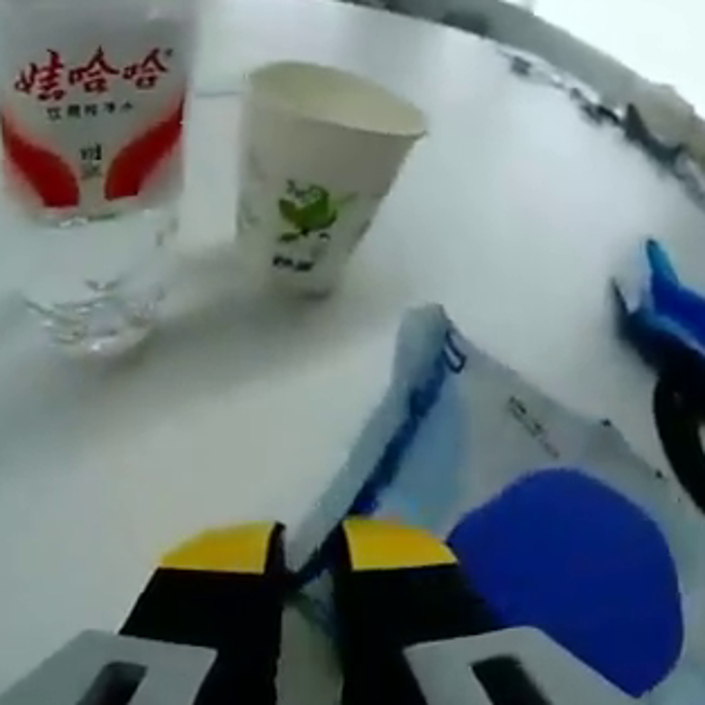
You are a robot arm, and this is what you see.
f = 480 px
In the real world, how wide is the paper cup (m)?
~0.056 m
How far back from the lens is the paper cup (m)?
~0.146 m
